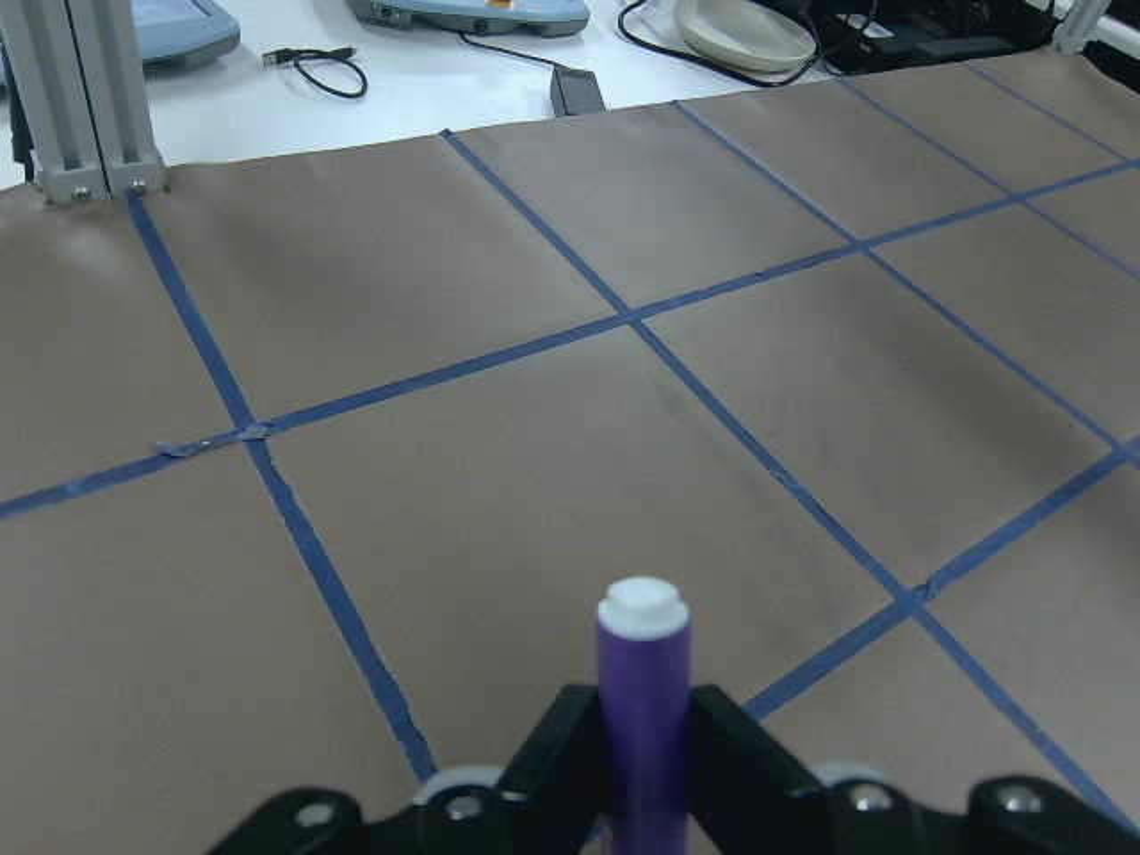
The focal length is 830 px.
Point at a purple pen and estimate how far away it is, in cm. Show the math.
Position in the image: (643, 613)
Edges: (602, 716), (686, 716)
Apparent size = 686 − 602 = 84 px
Real size ≈ 1.4 cm
Depth = focal length × real size / apparent size = 830 × 1.4 / 84 = 13.8 cm
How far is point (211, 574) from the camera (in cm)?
35.4
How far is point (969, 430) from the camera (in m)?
0.523
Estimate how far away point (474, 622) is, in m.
0.362
